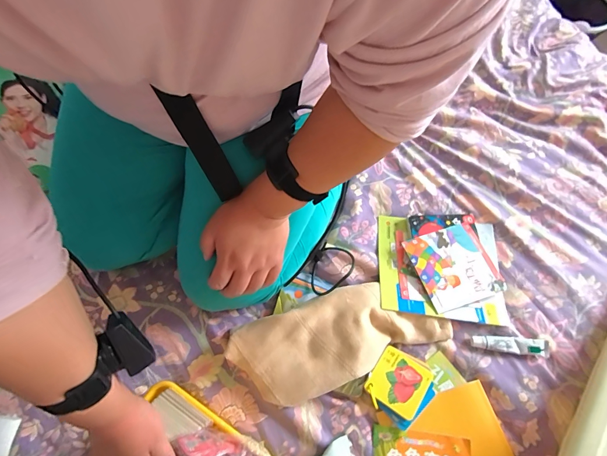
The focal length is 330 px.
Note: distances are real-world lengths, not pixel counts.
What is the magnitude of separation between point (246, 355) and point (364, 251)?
0.879 ft

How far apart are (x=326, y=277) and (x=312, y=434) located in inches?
9.64

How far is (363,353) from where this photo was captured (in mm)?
506

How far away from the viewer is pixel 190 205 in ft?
1.644

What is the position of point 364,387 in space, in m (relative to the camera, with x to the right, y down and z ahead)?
(0.095, 0.246, 0.512)

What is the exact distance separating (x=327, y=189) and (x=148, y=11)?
21.9 cm

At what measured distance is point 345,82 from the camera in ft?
0.876

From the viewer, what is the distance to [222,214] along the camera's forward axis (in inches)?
16.43

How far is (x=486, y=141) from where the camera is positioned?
697mm

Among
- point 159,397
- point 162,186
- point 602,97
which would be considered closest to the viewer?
point 159,397

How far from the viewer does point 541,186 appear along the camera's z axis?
646 mm

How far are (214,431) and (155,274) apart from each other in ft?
0.946

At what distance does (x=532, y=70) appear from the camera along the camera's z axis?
74.4 centimetres

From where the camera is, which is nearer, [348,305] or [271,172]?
[271,172]

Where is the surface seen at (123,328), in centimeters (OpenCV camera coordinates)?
(-19.5, 10.9, 35.8)

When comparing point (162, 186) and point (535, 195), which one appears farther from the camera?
point (535, 195)

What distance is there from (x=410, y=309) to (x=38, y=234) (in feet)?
1.627

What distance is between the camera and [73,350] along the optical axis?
1.026 ft

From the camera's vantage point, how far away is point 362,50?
0.221 meters

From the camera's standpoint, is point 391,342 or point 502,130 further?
point 502,130

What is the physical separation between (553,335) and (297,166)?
50.8 centimetres

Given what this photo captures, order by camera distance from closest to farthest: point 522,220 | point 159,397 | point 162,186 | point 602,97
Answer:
point 159,397, point 162,186, point 522,220, point 602,97

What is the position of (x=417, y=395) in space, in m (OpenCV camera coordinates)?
(0.172, 0.252, 0.499)
